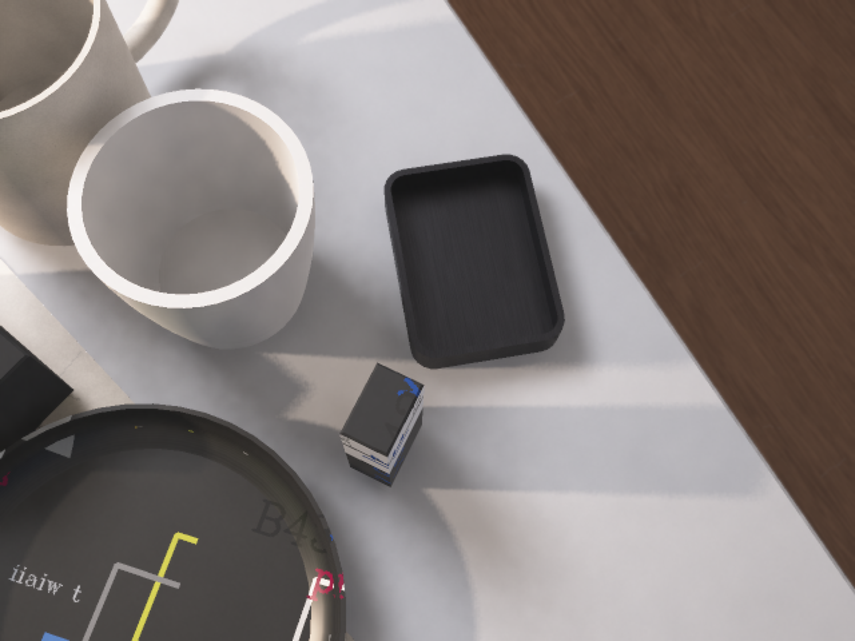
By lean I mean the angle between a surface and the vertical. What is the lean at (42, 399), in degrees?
0
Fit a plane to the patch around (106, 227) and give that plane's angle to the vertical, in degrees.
6
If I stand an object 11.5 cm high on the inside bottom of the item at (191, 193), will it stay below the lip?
No.
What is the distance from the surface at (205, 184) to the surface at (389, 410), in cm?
11.2
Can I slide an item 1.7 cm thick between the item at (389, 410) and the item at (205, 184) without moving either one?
Yes.
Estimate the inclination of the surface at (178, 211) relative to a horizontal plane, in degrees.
79
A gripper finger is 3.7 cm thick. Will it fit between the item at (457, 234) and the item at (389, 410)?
No.
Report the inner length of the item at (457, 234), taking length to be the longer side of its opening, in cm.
6.7
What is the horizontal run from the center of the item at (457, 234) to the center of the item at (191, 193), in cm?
8.5
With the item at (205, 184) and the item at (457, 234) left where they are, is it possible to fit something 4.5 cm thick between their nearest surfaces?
No.
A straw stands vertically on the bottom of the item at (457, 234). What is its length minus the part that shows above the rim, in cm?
1.1
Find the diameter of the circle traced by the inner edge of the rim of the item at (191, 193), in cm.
6.3
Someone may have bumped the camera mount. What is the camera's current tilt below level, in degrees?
70
